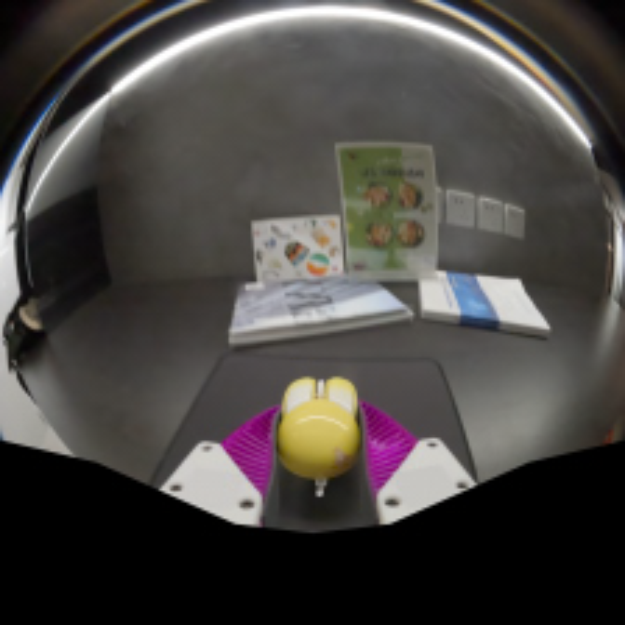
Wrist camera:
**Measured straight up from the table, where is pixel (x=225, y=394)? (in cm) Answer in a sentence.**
Measured up from the table, pixel (x=225, y=394) is at 0.0 centimetres.

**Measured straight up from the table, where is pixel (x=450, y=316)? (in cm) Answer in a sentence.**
Measured up from the table, pixel (x=450, y=316) is at 1.6 centimetres.

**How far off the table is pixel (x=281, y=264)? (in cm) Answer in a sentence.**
Pixel (x=281, y=264) is 4.2 centimetres above the table.

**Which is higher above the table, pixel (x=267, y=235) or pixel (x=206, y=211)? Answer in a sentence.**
The one that's higher is pixel (x=206, y=211).

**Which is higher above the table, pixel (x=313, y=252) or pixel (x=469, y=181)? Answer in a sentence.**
The one that's higher is pixel (x=469, y=181).

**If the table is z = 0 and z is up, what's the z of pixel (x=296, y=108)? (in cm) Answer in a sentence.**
Relative to the table, the height of pixel (x=296, y=108) is 44.1 centimetres.

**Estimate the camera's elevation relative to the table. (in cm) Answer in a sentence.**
The lens's height over the table is 20.6 centimetres.

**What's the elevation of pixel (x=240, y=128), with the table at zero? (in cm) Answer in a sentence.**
Measured up from the table, pixel (x=240, y=128) is at 40.7 centimetres.

